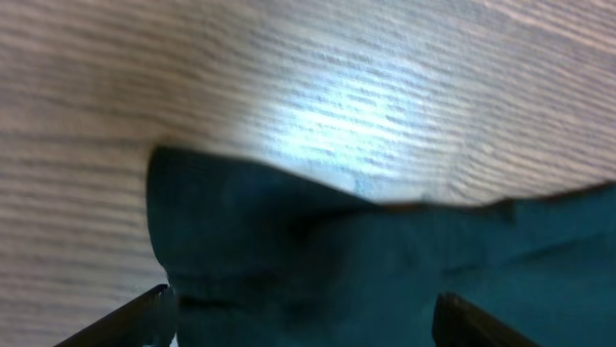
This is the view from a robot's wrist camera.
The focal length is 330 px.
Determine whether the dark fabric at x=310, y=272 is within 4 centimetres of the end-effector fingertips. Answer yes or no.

no

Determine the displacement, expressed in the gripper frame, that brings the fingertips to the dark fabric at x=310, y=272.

0.2 centimetres to the right, 3.6 centimetres down and 5.5 centimetres forward

